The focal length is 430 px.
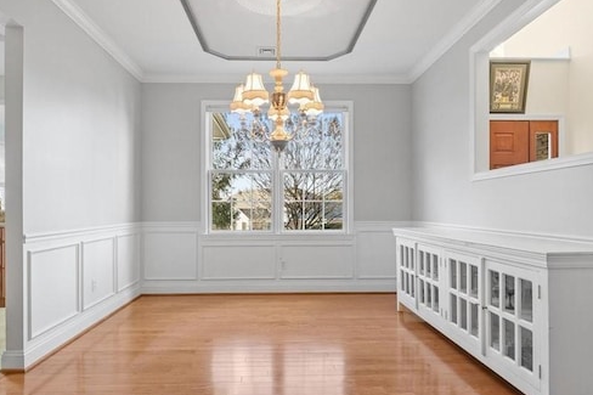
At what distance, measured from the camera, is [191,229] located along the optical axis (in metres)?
5.34

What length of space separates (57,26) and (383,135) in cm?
374

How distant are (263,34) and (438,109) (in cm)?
197

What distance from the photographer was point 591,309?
6.83 feet

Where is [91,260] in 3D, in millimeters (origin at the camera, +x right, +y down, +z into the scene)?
(-1871, 577, 3871)

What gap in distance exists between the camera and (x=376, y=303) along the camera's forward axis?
4.89m

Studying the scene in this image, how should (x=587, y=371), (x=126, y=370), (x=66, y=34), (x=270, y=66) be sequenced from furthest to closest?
1. (x=270, y=66)
2. (x=66, y=34)
3. (x=126, y=370)
4. (x=587, y=371)

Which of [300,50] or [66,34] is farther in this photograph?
[300,50]

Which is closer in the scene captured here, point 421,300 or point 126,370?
point 126,370

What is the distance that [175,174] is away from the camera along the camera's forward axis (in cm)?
535

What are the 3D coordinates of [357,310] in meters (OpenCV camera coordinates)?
(0.64, 1.18, 4.53)

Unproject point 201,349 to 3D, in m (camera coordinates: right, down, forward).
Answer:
(-0.72, 1.15, 3.23)

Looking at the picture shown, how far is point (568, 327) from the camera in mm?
2060

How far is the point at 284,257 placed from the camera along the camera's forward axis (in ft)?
17.8

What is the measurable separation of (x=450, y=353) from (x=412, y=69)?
133 inches

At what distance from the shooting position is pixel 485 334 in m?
2.67

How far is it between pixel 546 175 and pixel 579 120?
8.40 ft

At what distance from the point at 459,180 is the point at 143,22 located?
3191 mm

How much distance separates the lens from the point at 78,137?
3.61 m

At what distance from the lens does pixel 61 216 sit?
3.31 meters

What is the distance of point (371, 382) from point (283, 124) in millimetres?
1899

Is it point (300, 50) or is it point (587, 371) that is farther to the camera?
point (300, 50)

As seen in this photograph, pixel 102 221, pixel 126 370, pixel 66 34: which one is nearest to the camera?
pixel 126 370
